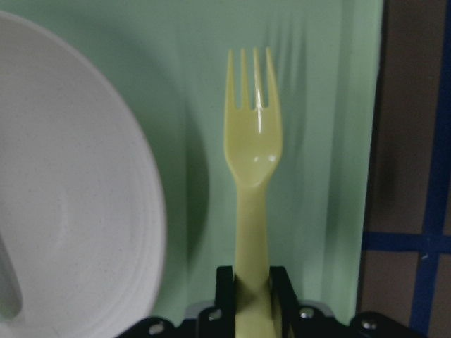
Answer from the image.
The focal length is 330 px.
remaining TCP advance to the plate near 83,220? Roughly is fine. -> 2 cm
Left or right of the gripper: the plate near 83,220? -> left
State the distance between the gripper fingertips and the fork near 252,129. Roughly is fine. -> 8 cm
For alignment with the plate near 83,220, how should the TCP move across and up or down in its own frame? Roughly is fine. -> left: 9 cm and up: 3 cm
